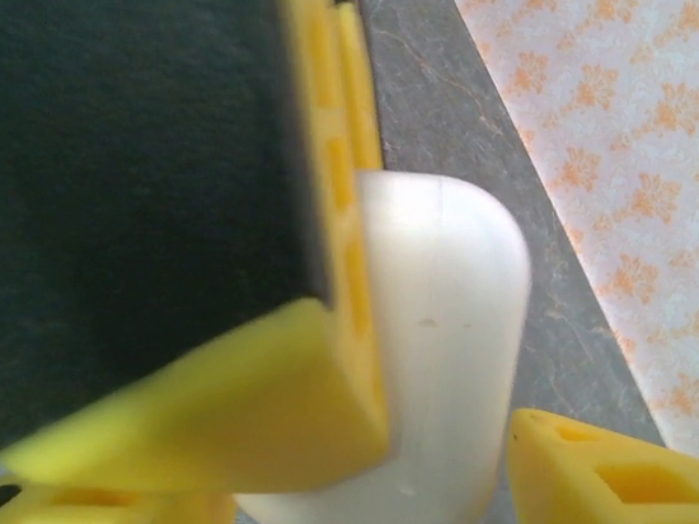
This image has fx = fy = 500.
Please estimate how far the spot at pixel (503, 249) lies from the spot at pixel (562, 140).
Options: 23.5 inches | 46.0 inches
Answer: 23.5 inches
Between the spot at pixel (594, 513) and the spot at pixel (625, 185), what's the distance?
Options: 65.2 inches | 22.4 inches | 38.2 inches
Answer: 22.4 inches
which of the spot at pixel (503, 249) and the spot at pixel (625, 185) does the camera see from farther away
Options: the spot at pixel (503, 249) | the spot at pixel (625, 185)
Answer: the spot at pixel (625, 185)
Based on this photo, what's the distance between the spot at pixel (482, 54) and the spot at pixel (392, 124)?
Options: 10.1 inches | 21.1 inches
Answer: 10.1 inches
What distance is the spot at pixel (454, 472) from the camera at?
Options: 0.5 inches | 3.1 inches | 1.6 inches | 0.9 inches
Answer: 3.1 inches
